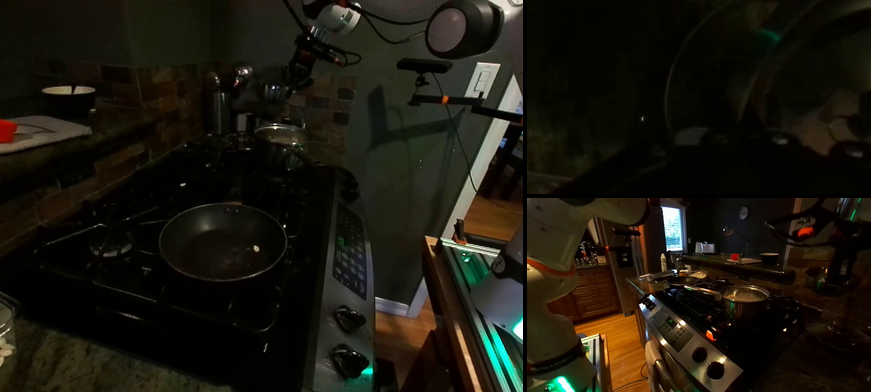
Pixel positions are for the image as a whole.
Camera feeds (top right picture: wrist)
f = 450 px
Looking through the camera, pixel x=633, y=20 is about 14.4 in away.
Looking through the camera, pixel x=748, y=178 is about 4.2 in away.
Looking through the camera, pixel x=693, y=40 is about 15.4 in away.
Looking through the camera, pixel x=570, y=77 is about 14.0 in away.
Looking through the camera, pixel x=697, y=27 is about 15.3 in away.
Looking through the camera, pixel x=737, y=89 is about 6.4 in away.
The vector from pixel x=570, y=77 to pixel x=737, y=89 has a length of 8.9 in.
The z-distance from the camera to pixel x=683, y=113 is 16.3 in.
